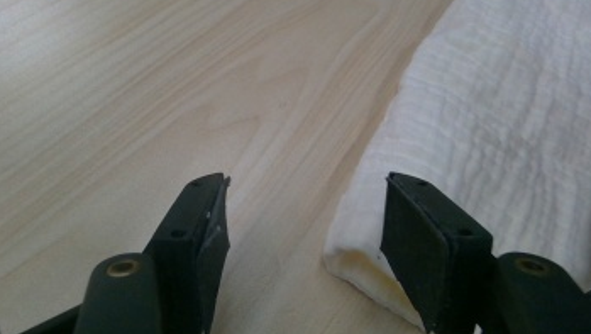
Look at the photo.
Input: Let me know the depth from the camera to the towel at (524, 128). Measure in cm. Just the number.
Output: 19.5
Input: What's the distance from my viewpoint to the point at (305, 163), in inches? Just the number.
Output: 6.4
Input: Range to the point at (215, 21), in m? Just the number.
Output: 0.196
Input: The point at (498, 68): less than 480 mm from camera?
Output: yes
